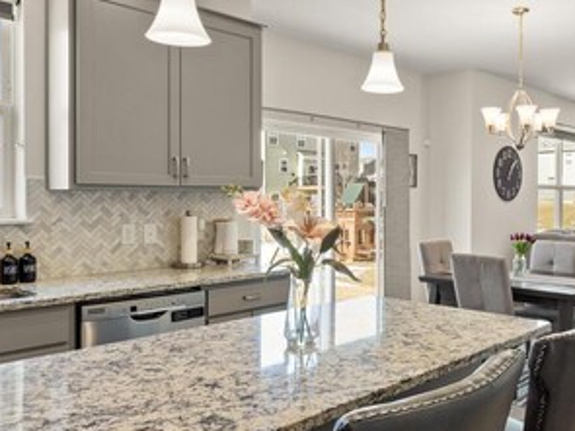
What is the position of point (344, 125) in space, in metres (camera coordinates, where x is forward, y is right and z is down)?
(5.74, 0.54, -0.83)

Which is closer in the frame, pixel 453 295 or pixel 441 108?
pixel 453 295

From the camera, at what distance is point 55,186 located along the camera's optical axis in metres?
3.44

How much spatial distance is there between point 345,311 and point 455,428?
4.34 feet

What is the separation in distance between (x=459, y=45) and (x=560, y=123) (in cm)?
306

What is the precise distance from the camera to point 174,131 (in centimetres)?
363

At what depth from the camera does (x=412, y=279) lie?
20.5ft

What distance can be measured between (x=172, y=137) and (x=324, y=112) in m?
2.18

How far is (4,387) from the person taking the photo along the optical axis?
5.02 ft

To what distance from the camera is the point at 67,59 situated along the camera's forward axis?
331cm

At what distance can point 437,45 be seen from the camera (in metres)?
5.36

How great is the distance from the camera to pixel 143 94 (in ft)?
11.6

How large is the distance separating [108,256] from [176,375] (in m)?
2.30

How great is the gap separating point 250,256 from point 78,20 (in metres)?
1.74

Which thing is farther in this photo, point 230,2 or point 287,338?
point 230,2

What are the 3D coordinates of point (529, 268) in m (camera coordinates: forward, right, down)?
(5.07, 2.11, 0.46)

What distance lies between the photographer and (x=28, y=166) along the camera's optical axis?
11.4ft

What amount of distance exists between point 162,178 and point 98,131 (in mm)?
409

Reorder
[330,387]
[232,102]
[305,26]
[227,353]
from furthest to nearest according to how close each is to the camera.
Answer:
1. [305,26]
2. [232,102]
3. [227,353]
4. [330,387]

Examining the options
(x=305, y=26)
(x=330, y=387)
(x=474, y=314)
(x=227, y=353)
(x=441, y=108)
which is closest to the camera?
(x=330, y=387)

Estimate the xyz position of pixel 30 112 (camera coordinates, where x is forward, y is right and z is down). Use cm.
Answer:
(347, -126, -52)

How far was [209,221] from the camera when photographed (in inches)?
164

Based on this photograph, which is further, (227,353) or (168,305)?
(168,305)
